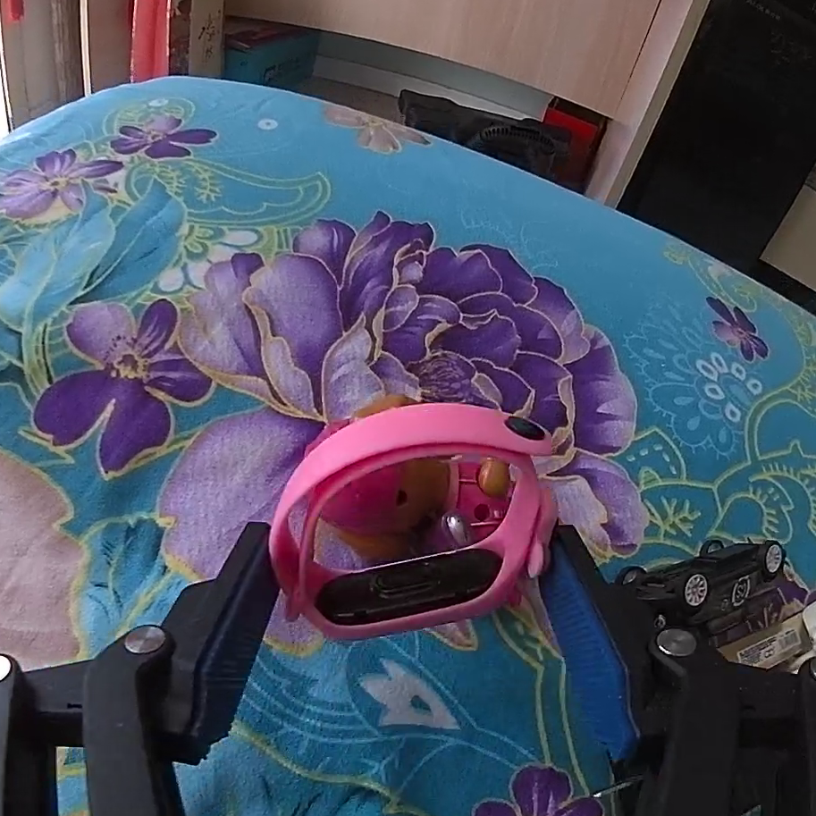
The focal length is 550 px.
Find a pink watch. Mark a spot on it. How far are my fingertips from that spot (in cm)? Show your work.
Where the fingertips would meet: pixel (403, 532), depth ≈ 13.1 cm
Pink watch: pixel (471, 579), depth ≈ 11.5 cm
Forward = object depth - fingertip depth = 11.5 - 13.1 = -1.6 cm
Right of the fingertips ≈ 1.5 cm
Down from the fingertips ≈ 0.7 cm
Distance = √(forward² + right² + down²) = √((-1.6)² + 1.5² + 0.7²) = 2.3 cm
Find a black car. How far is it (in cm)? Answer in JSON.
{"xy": [709, 587], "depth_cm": 14.3}
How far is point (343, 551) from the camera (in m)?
0.15
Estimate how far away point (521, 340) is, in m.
0.24
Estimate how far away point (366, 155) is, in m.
0.32
